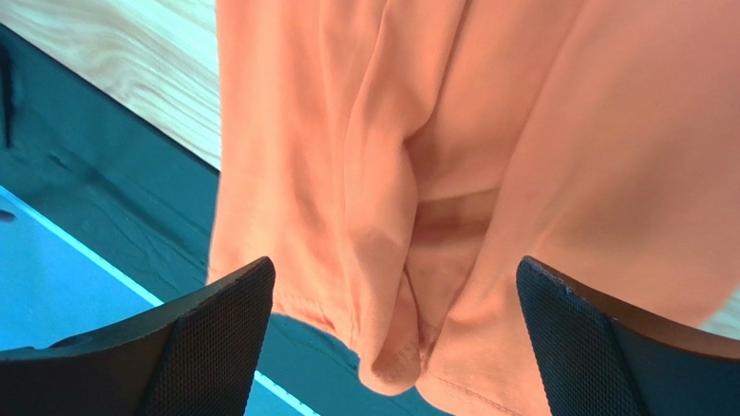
### Distance the end effector must still advance to draw level with the orange cloth seen at (x=470, y=128)?
It's 5.0cm.

### left or right of the jaws: the orange cloth seen at (x=470, y=128)
Right, I think.

